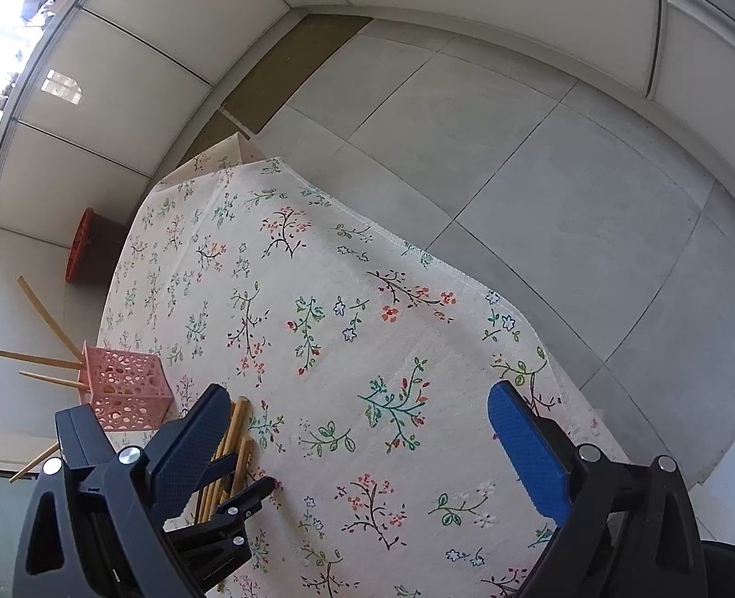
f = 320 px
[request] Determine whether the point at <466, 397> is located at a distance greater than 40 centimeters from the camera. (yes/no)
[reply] no
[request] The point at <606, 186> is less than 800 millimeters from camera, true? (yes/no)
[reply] yes
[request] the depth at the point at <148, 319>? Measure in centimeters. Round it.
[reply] about 36 centimeters
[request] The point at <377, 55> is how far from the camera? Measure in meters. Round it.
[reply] about 0.61 meters
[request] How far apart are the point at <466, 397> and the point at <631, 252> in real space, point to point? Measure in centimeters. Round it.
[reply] about 36 centimeters
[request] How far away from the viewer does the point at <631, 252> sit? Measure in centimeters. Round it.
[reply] about 32 centimeters
